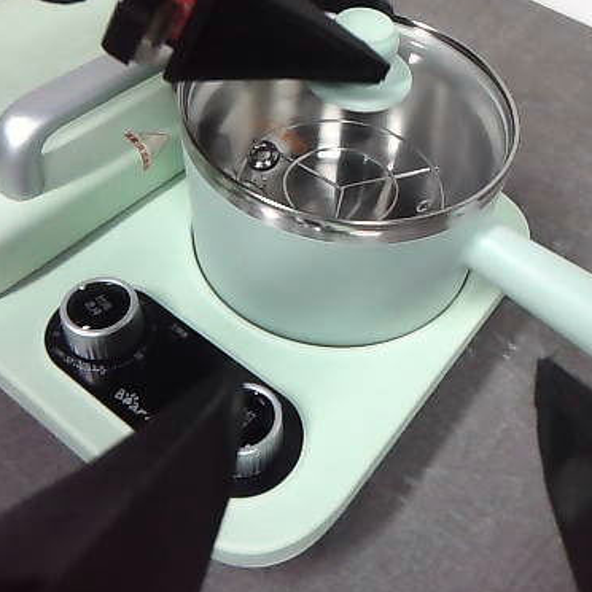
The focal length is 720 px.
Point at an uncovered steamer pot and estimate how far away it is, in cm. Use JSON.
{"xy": [346, 223], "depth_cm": 28.5}
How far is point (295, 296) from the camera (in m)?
0.32
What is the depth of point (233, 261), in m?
0.33
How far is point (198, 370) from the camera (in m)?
0.33
